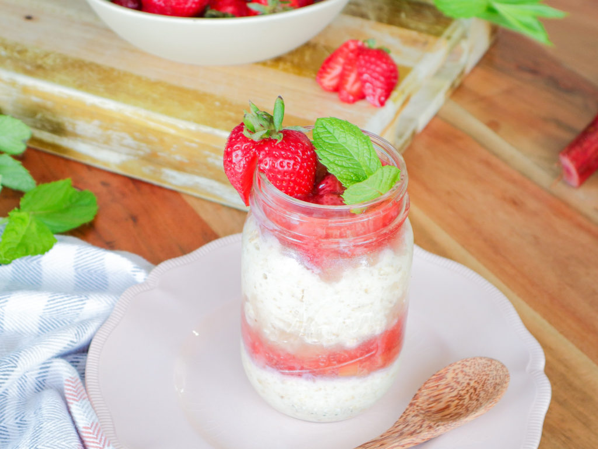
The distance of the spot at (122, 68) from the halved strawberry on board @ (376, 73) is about 17.5 centimetres.
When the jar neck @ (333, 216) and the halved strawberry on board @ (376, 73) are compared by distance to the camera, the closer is the jar neck.
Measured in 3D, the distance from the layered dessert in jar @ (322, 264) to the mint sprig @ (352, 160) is 4.8 centimetres.
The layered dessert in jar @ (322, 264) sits 44.0 centimetres from the camera.
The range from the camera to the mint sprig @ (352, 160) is 43.2 centimetres.
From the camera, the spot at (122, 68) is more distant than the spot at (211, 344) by 14.3 centimetres.
